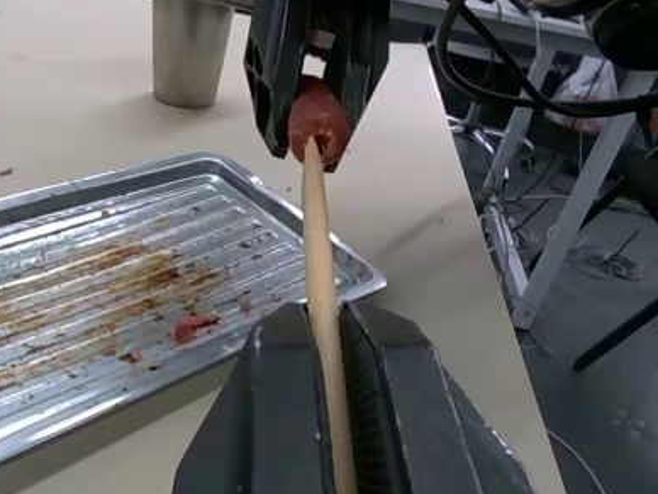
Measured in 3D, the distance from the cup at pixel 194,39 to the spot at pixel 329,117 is 31.4 centimeters.
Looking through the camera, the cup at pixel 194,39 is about 45.9 centimeters away.
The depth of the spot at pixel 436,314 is 33.3 centimeters.
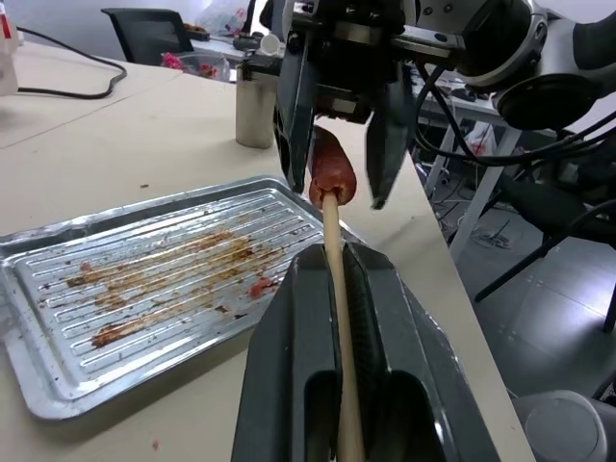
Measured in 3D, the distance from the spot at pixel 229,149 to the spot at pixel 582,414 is 43.5 centimeters.
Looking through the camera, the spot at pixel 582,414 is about 30.9 centimeters away.
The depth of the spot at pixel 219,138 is 48.7 centimeters.
